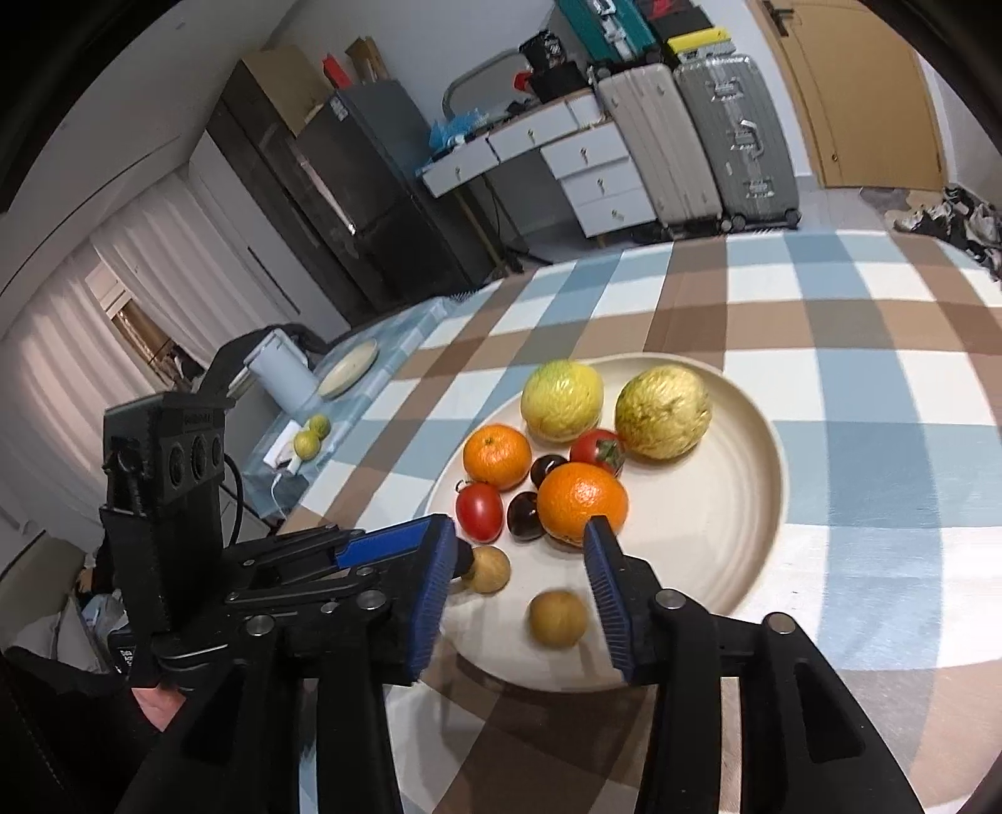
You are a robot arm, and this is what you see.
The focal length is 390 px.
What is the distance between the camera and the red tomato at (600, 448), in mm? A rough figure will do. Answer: 192
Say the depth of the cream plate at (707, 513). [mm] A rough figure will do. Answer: 166
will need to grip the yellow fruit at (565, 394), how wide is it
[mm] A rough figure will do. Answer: 48
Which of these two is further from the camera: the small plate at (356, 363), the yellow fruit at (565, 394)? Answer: small plate
